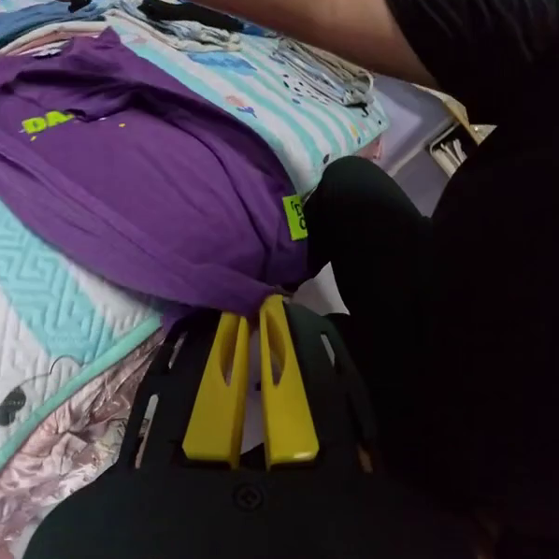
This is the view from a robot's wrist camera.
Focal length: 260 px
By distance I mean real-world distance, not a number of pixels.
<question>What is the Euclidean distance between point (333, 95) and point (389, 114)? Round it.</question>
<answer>approx 46 cm</answer>
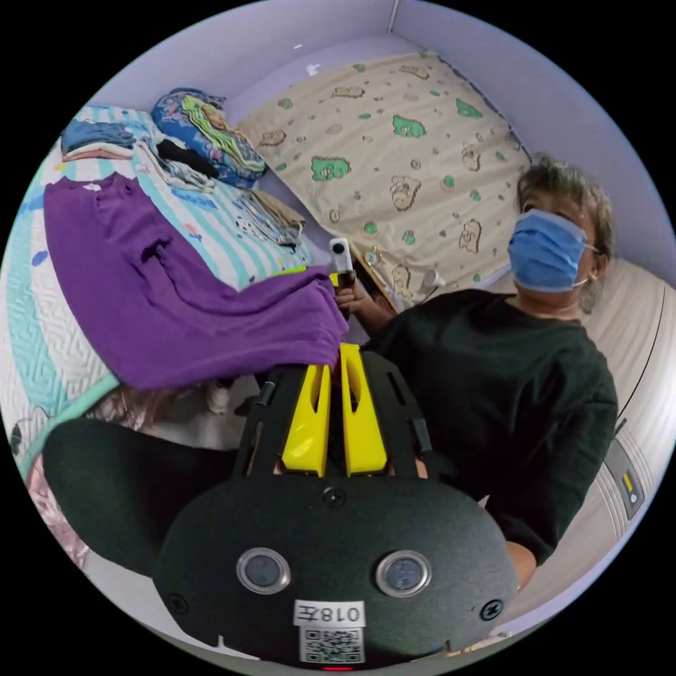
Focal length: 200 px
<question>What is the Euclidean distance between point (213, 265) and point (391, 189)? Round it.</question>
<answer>approx 130 cm</answer>
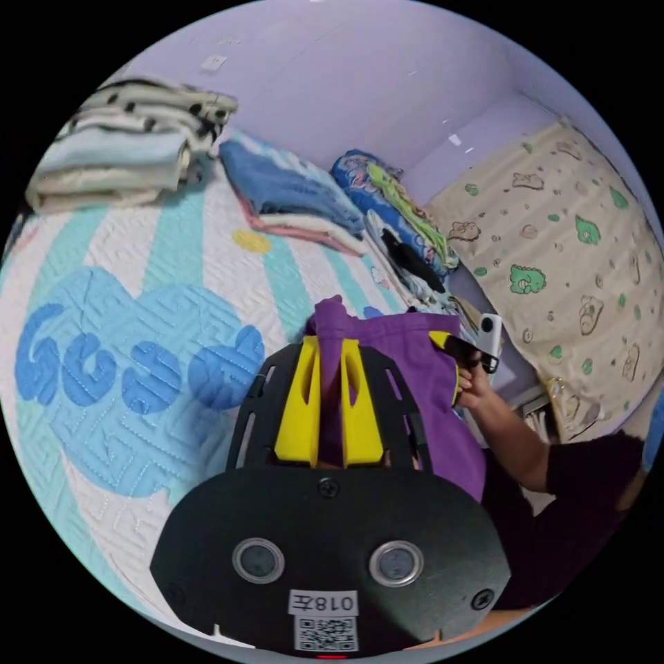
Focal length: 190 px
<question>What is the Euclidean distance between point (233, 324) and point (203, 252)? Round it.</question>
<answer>approx 12 cm</answer>
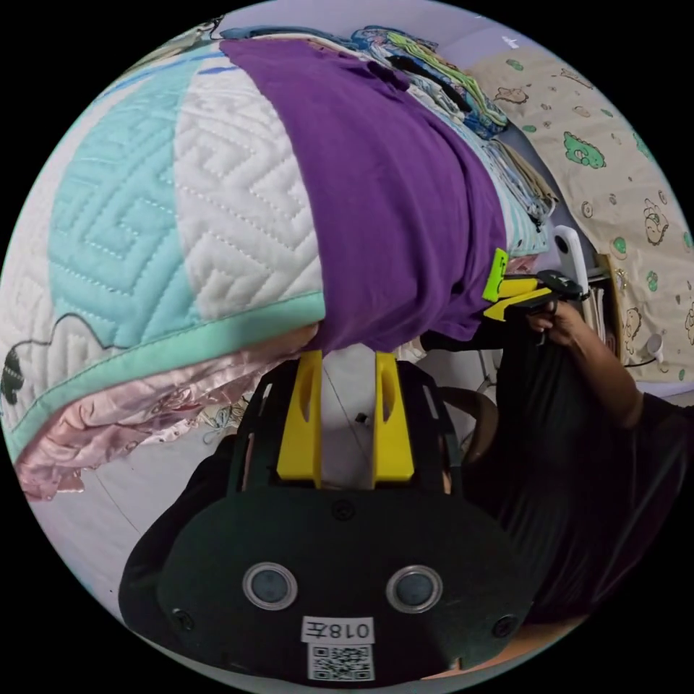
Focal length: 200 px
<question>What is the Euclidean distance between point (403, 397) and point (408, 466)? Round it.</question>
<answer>approx 3 cm</answer>
